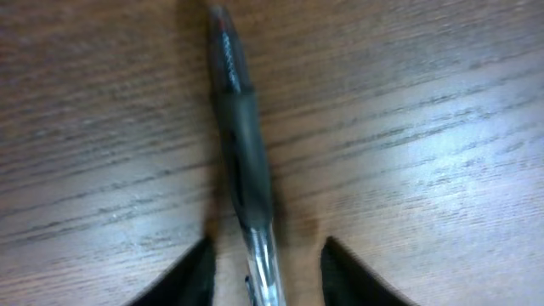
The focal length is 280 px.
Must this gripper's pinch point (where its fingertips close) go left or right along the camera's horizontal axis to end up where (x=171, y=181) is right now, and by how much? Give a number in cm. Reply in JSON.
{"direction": "left", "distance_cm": 2.9}

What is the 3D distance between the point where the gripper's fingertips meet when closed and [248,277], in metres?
0.017

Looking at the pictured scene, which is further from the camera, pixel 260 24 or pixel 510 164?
pixel 510 164

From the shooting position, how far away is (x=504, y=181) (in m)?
0.095

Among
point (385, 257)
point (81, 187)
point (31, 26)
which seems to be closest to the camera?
point (31, 26)

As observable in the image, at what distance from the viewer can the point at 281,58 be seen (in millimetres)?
68

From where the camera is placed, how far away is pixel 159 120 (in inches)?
2.87

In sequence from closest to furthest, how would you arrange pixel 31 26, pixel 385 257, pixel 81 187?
1. pixel 31 26
2. pixel 81 187
3. pixel 385 257

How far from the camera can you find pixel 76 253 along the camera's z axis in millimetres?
92

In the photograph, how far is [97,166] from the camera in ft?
0.254

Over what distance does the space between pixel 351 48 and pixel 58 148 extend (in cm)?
8.2

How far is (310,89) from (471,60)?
44mm

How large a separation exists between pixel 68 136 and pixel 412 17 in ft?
0.306

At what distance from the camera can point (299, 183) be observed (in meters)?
0.087

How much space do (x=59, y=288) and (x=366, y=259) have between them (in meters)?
0.115

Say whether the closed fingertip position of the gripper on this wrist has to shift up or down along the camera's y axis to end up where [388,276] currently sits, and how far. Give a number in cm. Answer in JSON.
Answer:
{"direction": "down", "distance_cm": 1.8}

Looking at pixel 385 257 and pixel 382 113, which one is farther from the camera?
pixel 385 257

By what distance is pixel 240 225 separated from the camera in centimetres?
8.5

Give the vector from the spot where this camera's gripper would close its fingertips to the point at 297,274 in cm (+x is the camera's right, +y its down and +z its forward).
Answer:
(1.0, 1.3, 1.3)

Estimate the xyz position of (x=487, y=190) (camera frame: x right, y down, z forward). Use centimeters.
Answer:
(7.6, 1.3, 9.7)

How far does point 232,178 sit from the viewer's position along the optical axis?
75 millimetres

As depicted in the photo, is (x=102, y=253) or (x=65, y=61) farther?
(x=102, y=253)

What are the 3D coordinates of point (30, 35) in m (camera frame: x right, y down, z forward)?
(-0.054, -0.026, 0.061)

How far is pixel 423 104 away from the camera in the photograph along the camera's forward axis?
0.257 feet

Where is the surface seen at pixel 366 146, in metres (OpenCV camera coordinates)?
(0.028, -0.002, 0.083)

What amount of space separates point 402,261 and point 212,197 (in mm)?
81
